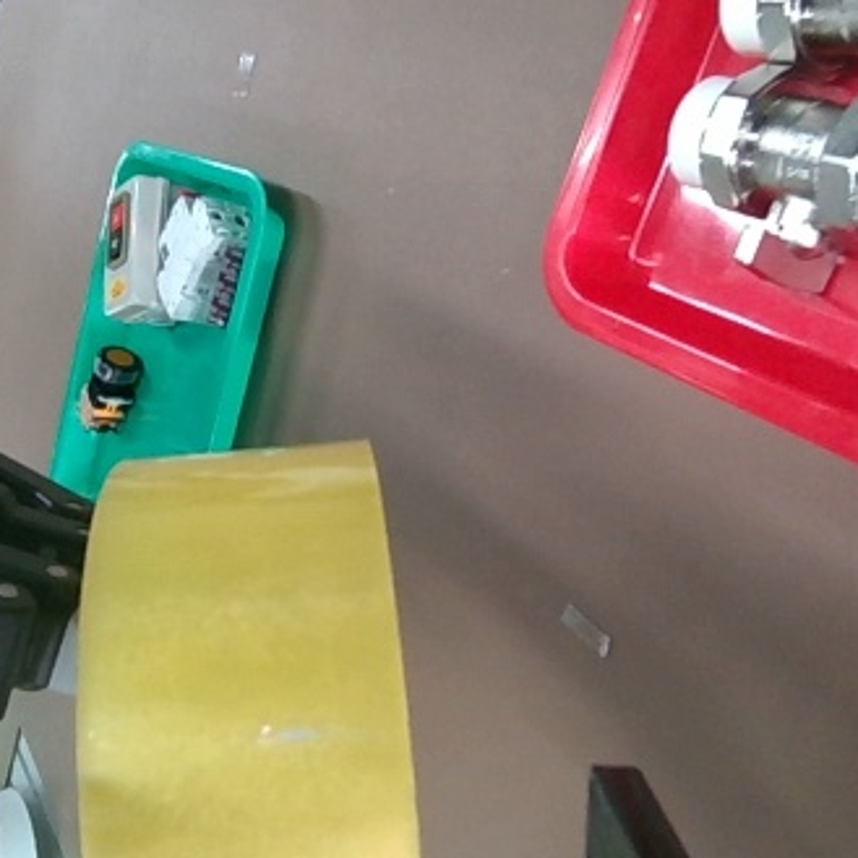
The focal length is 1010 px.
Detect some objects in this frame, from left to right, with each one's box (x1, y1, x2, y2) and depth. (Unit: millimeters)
1. green plastic tray: [50, 143, 284, 501]; 723 mm
2. small white box: [102, 175, 172, 326]; 716 mm

